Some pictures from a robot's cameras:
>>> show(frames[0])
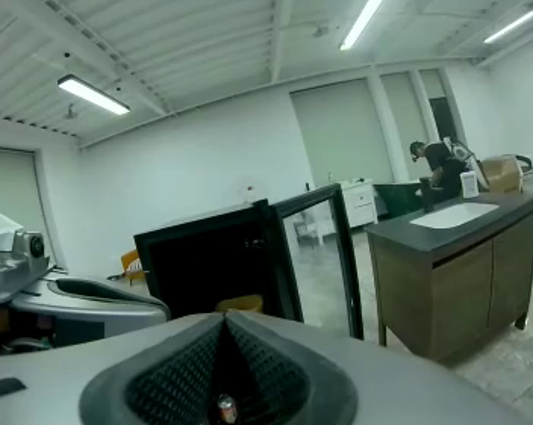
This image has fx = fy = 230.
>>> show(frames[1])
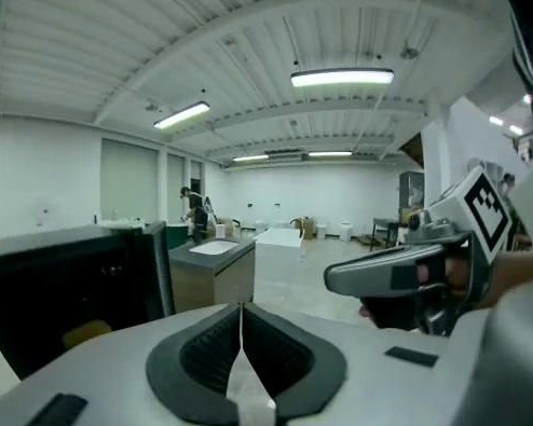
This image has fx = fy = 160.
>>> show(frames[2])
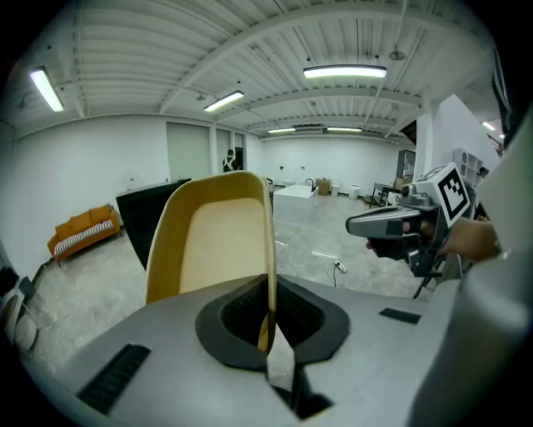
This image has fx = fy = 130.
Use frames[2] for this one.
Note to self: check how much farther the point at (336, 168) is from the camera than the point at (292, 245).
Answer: The point at (336, 168) sits deeper in the scene than the point at (292, 245), by 2.93 m.
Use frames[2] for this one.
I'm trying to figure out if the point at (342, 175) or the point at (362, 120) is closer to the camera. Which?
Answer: Measured from the camera, the closer of the point at (342, 175) and the point at (362, 120) is the point at (362, 120).
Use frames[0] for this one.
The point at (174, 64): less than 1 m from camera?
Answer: No
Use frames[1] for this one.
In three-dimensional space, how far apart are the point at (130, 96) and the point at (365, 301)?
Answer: A string stretched from the point at (130, 96) to the point at (365, 301) would measure 3.42 m.
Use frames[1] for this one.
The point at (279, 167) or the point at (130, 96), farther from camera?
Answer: Given the point at (279, 167) and the point at (130, 96), the farther one from the lens is the point at (279, 167).
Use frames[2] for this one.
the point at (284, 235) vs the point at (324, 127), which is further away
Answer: From the camera's viewpoint, the farther of the point at (284, 235) and the point at (324, 127) is the point at (324, 127).
